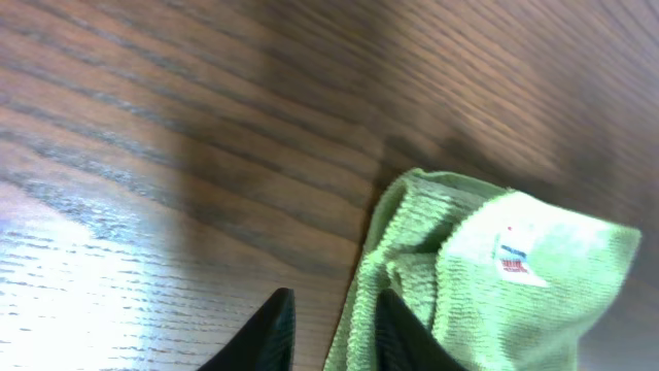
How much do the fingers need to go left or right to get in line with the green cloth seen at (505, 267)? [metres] Right: 0.077 metres
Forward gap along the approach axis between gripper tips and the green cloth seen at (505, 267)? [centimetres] 4.5 centimetres
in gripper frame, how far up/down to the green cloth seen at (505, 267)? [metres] Down: 0.024 metres
